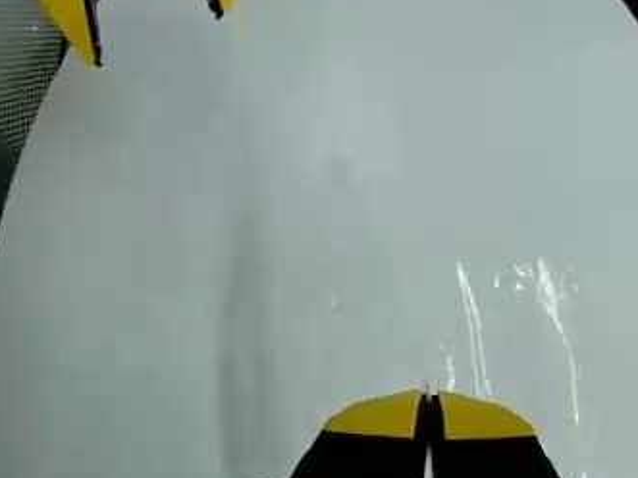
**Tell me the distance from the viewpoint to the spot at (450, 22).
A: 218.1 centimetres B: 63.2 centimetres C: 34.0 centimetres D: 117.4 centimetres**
C

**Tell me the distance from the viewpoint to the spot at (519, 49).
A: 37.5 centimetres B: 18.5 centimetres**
A

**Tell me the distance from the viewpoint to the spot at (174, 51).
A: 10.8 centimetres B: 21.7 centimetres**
B

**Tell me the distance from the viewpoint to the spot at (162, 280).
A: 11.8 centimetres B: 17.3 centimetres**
B

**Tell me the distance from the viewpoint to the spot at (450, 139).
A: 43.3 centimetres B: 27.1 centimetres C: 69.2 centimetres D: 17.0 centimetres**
B

